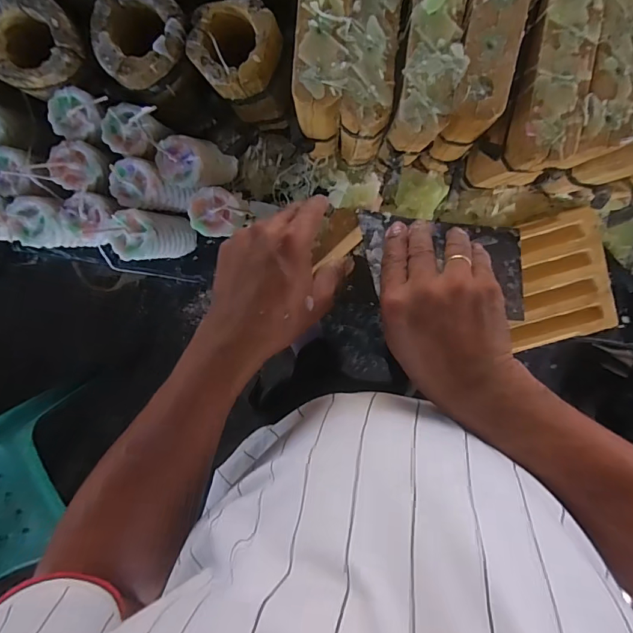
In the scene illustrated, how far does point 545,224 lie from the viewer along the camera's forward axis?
0.560m

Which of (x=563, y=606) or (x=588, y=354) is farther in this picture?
(x=588, y=354)

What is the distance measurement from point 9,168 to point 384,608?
20.88 inches

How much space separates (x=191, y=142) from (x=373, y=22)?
21.5 cm

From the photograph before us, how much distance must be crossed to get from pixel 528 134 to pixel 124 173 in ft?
1.299

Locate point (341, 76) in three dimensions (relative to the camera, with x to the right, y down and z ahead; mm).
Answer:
(21, -208, 365)

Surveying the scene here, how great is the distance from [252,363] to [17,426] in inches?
44.49

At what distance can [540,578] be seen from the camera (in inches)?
8.02

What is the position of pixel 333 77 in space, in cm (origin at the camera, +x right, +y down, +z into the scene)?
(1.4, -20.6, 36.5)

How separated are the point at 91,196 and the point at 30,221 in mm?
71

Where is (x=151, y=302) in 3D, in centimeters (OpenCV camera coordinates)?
(-54.2, -4.7, 140.9)

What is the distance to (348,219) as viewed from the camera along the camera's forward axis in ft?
1.249

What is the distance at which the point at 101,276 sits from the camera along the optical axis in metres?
1.186

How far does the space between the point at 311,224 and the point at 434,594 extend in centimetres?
24.4

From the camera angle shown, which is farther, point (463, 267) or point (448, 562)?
point (463, 267)

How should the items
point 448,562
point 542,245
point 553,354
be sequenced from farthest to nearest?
point 553,354 → point 542,245 → point 448,562

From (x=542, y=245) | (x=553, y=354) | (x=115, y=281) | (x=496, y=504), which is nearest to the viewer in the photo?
(x=496, y=504)

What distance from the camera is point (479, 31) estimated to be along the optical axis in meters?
0.356

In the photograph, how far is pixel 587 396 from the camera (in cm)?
129.3

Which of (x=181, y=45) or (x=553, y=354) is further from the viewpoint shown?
(x=553, y=354)

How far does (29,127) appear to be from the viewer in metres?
0.477

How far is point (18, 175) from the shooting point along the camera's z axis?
0.459 meters

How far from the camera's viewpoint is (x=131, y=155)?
1.512ft
